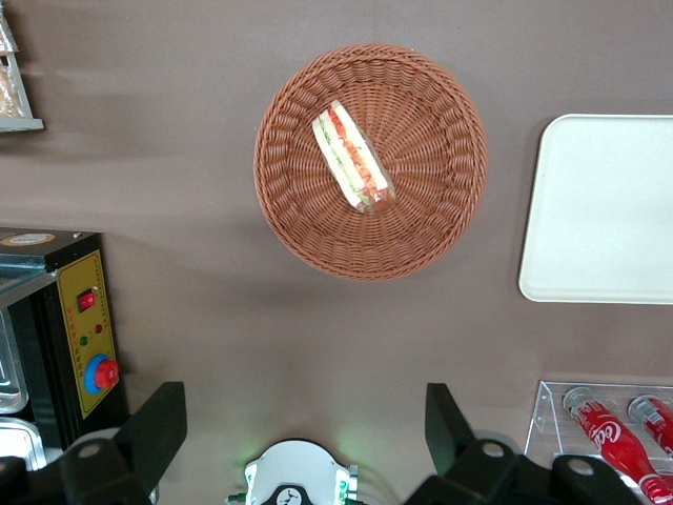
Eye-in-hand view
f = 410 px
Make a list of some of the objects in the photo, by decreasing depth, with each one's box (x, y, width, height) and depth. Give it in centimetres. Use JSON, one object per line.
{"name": "clear plastic bin", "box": [525, 381, 148, 122], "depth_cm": 69.0}
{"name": "white tray", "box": [519, 115, 154, 189], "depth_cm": 57.4}
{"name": "red soda bottle", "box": [563, 386, 110, 119], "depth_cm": 55.2}
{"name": "brown wicker basket", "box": [254, 44, 233, 237], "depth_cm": 52.9}
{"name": "wrapped sandwich", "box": [312, 100, 83, 113], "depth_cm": 46.9}

